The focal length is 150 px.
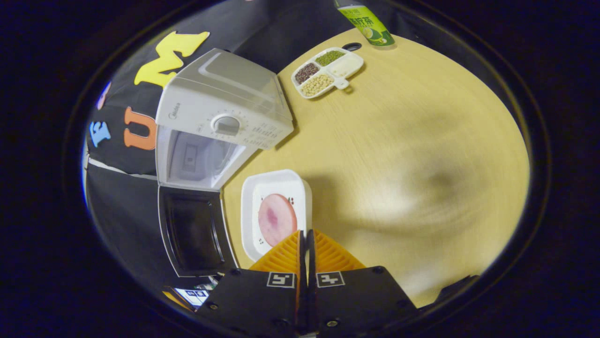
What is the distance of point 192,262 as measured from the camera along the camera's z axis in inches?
11.96

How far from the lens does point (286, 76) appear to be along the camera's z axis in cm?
36.3

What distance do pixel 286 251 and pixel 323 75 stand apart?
1.095 ft

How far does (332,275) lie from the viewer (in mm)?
63

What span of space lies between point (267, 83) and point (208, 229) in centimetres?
54.0

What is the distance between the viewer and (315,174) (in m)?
0.245

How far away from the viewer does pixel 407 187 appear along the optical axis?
14.9 centimetres

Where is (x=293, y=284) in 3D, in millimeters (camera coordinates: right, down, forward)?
(-4, 66, 56)

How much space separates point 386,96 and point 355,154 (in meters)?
0.118

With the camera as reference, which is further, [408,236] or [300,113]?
[300,113]

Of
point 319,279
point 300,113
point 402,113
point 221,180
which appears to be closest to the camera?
point 319,279

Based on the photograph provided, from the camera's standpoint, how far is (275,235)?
0.598ft

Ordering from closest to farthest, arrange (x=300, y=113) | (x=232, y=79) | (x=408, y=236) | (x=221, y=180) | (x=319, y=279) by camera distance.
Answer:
(x=319, y=279) < (x=408, y=236) < (x=232, y=79) < (x=300, y=113) < (x=221, y=180)

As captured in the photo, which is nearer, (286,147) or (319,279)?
(319,279)

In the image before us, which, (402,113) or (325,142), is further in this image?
(325,142)

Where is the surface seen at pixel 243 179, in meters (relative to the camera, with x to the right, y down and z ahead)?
(-0.169, 0.025, 0.412)

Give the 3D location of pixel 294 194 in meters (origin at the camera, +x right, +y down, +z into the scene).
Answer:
(-0.009, 0.032, 0.182)

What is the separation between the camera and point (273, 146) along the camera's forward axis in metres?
0.296

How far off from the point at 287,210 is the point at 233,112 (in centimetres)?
16.9

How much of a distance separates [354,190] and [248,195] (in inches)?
6.75

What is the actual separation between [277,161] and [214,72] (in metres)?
0.246

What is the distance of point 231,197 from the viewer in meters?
0.457

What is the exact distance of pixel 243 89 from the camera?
0.682 feet
